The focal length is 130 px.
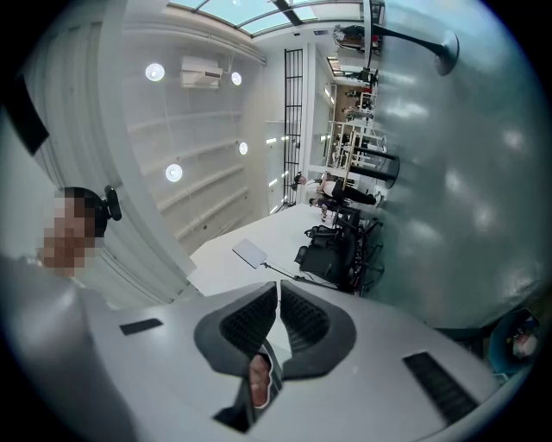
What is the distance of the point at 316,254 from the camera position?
83.97 inches

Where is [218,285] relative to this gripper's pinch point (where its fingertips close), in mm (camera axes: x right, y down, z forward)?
(-885, 980, 1649)

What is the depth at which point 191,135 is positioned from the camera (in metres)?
4.106

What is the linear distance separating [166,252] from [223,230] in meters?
6.079

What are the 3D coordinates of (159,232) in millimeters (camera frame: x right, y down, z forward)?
(-1394, 180, 1235)

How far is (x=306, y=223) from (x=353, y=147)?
2.510 meters

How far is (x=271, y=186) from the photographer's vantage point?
8.569m

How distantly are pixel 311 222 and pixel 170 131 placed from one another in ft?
18.963

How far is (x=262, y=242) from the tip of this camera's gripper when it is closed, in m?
3.200

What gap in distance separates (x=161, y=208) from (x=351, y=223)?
5963 mm

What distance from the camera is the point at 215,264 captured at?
7.232 ft

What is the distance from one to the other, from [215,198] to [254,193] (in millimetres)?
2799

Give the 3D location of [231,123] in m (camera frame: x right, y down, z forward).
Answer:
(-2.280, -4.724, 5.474)

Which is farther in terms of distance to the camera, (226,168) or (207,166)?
(226,168)

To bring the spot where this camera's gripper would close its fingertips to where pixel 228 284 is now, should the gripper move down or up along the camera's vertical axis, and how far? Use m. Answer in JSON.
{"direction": "down", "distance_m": 0.995}

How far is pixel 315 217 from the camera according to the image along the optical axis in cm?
414.1

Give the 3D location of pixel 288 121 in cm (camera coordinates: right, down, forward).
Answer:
(53.1, -453.1, 530.3)

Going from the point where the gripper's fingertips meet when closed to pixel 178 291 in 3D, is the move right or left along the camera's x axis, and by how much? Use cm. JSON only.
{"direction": "left", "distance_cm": 178.3}

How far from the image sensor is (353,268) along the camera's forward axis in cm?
201.4

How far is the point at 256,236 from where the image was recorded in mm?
3470

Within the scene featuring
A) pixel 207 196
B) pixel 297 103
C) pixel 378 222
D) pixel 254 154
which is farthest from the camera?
pixel 254 154

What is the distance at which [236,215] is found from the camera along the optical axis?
7961 mm

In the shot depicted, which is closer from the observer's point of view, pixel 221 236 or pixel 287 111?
pixel 221 236

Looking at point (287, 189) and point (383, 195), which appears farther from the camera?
point (287, 189)

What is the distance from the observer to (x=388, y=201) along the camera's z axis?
67.41 inches

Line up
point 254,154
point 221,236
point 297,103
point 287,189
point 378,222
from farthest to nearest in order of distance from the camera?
point 287,189
point 254,154
point 297,103
point 221,236
point 378,222

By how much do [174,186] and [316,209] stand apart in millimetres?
5606
